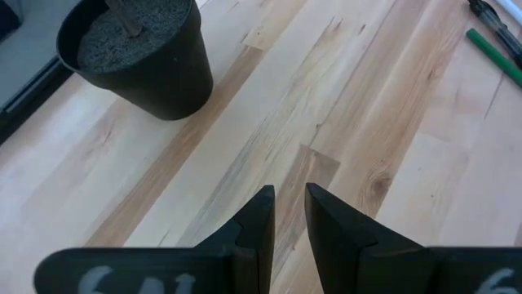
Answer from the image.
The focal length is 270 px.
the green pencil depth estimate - 0.240 m
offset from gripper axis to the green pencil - right 0.212 m; up 0.046 m
